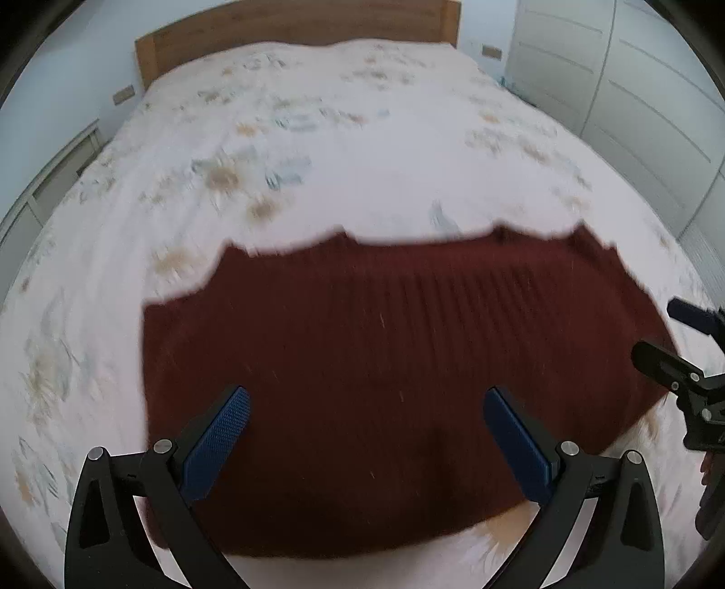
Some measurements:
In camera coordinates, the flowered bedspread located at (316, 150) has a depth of 37.2 centimetres.
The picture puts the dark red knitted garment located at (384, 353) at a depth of 17.8 centimetres.
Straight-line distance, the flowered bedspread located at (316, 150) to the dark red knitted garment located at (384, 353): 34.4 centimetres.
